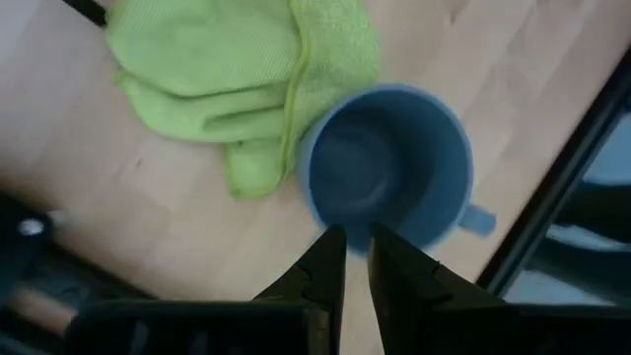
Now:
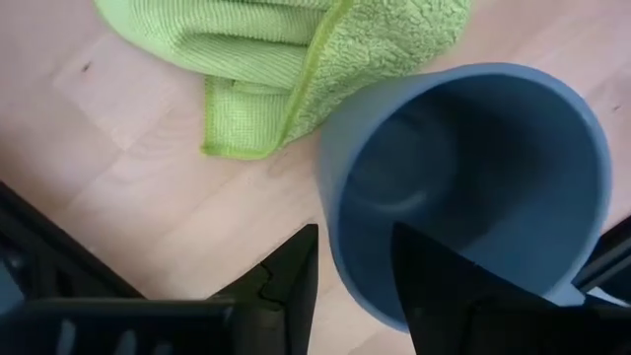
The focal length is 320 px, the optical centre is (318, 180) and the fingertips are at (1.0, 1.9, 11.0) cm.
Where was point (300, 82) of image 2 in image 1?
[285, 129]
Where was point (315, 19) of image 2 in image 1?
[284, 87]
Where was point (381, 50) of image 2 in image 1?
[331, 94]
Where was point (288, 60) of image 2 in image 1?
[273, 118]
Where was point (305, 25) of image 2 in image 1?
[278, 93]
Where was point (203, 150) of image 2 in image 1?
[232, 196]
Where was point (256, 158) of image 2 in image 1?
[269, 191]
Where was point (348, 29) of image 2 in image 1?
[306, 87]
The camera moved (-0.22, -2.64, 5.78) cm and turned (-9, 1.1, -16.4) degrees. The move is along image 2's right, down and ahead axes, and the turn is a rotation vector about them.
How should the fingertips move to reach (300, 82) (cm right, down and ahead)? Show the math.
Same point in image 1: (285, 129)
Lens distortion: small
Without the rotation = (285, 129) rotated by (9, -1.1, 16.4) degrees = (301, 68)
Disparity in y = 68 - 82 = -14 px
Pixels from centre = 68 - 180 = -112 px
Depth = (focal length * move down - pixels from centre * move ahead) / disparity = (320 * (-2.64) - (-112) * 5.78) / (-14) = (-844.8 - (-647.36)) / (-14) = -197.44 / (-14) = 14.1 cm
Right of the camera = (x - centre x) * depth / focal length = (300 - 318) * 14.1 / 320 = -0.8 cm
Down from the camera = (y - centre y) * depth / focal length = (82 - 180) * 14.1 / 320 = -4.3 cm
From the fingertips = (right, down, depth) - fingertips = (-0.8, -4.3, 14.1) - (1.0, 1.9, 11.0) = (-1.8, -6.2, 3.1) cm
Between the fingers? no
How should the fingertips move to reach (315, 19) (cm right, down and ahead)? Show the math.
Same point in image 1: (284, 87)
Lens distortion: small
Without the rotation = (284, 87) rotated by (9, -1.1, 16.4) degrees = (312, 23)
Disparity in y = 23 - 19 = 4 px, too small to triangulate
Depth ≈ 12.9 cm
Right of the camera = (x - centre x) * depth / focal length = (315 - 318) * 12.9 / 320 = -0.1 cm
Down from the camera = (y - centre y) * depth / focal length = (19 - 180) * 12.9 / 320 = -6.5 cm
From the fingertips = (right, down, depth) - fingertips = (-0.1, -6.5, 12.9) - (1.0, 1.9, 11.0) = (-1.1, -8.4, 1.9) cm
Between the fingers? no
